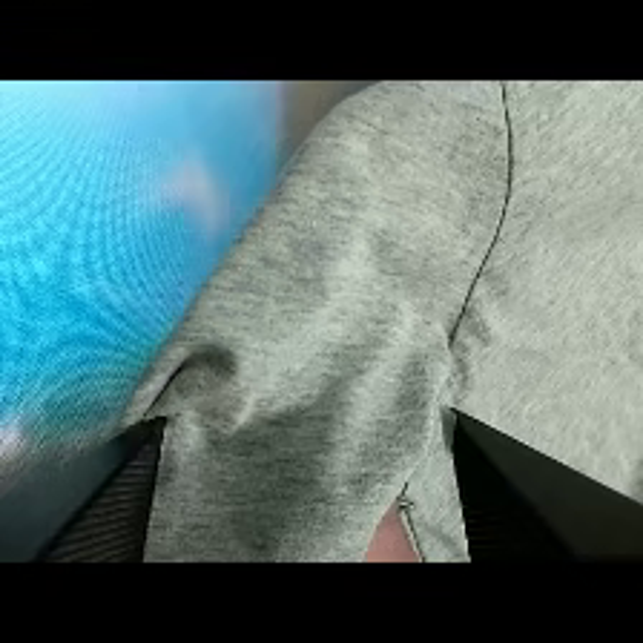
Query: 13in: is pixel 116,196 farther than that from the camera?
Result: no
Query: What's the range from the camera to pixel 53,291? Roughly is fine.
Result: 14cm
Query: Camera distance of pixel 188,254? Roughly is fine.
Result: 15cm
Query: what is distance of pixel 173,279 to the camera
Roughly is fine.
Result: 15cm
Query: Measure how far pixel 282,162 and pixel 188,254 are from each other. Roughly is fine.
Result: 3cm
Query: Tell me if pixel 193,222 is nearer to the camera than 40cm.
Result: yes
